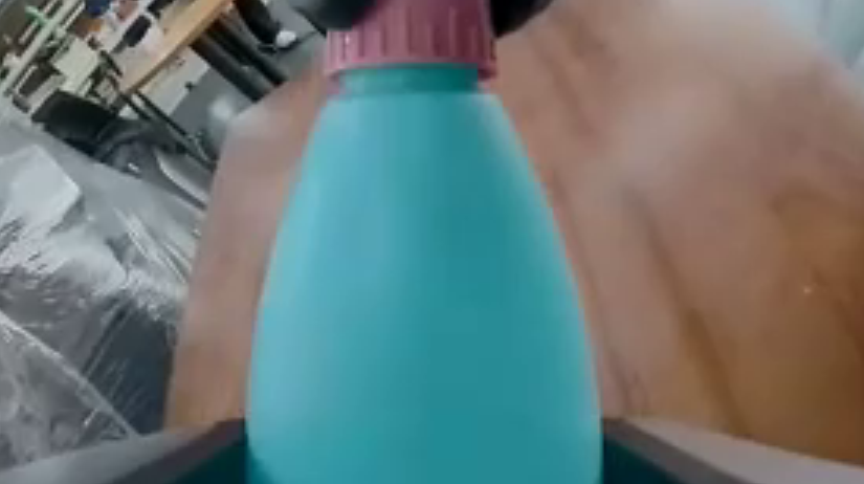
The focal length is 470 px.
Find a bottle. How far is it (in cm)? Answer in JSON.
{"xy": [422, 410], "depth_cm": 6.0}
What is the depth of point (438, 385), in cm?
6.1
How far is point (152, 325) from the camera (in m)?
0.55
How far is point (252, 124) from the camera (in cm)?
61.2
